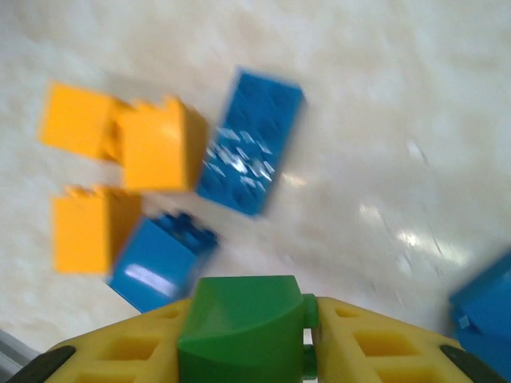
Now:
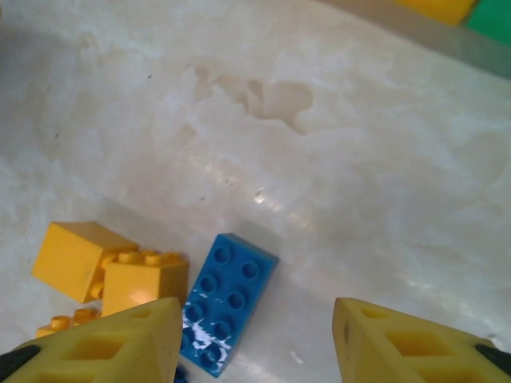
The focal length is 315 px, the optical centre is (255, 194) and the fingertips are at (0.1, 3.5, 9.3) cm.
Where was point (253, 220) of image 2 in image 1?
[273, 63]
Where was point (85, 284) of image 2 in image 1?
[96, 137]
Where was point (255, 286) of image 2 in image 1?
[286, 116]
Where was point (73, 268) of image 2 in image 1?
[80, 123]
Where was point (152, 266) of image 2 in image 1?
[170, 105]
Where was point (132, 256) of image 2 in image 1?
[146, 105]
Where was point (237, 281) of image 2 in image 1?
[266, 114]
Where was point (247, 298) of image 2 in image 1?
[279, 127]
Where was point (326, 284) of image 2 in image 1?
[360, 116]
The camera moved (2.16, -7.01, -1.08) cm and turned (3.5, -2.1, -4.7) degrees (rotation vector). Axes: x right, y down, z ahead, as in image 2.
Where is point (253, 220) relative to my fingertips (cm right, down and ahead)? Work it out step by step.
In image 1: (273, 63)
Lens distortion: small
With the camera's turn undone = (273, 63) rotated by (-3.5, 2.1, 4.7) degrees = (294, 87)
Disparity in y = 87 - 220 = -133 px
Pixels from centre = 87 - 194 = -107 px
Depth = (focal length * move down - pixels from centre * move ahead) / disparity = (315 * (-7.01) - (-107) * (-1.08)) / (-133) = (-2208.15 - 115.56) / (-133) = -2323.71 / (-133) = 17.5 cm
Right of the camera = (x - centre x) * depth / focal length = (253 - 255) * 17.5 / 315 = -0.1 cm
Down from the camera = (y - centre y) * depth / focal length = (220 - 194) * 17.5 / 315 = 1.4 cm
Offset = (right, down, depth) - fingertips = (-0.1, 1.4, 17.5) - (0.1, 3.5, 9.3) = (-0.2, -2.1, 8.2) cm
Would closing now pinch that exact spot? no
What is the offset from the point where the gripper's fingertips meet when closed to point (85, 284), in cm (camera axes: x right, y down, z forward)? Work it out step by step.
In image 1: (96, 137)
Lens distortion: small
With the camera's turn undone = (96, 137) rotated by (-3.5, 2.1, 4.7) degrees = (116, 145)
Disparity in y = 145 - 284 = -139 px
Pixels from centre = 145 - 194 = -49 px
Depth = (focal length * move down - pixels from centre * move ahead) / disparity = (315 * (-7.01) - (-49) * (-1.08)) / (-139) = (-2208.15 - 52.92) / (-139) = -2261.07 / (-139) = 16.3 cm
Right of the camera = (x - centre x) * depth / focal length = (85 - 255) * 16.3 / 315 = -8.8 cm
Down from the camera = (y - centre y) * depth / focal length = (284 - 194) * 16.3 / 315 = 4.7 cm
Offset = (right, down, depth) - fingertips = (-8.8, 4.7, 16.3) - (0.1, 3.5, 9.3) = (-8.9, 1.2, 7.0) cm
Would closing now pinch that exact spot? no
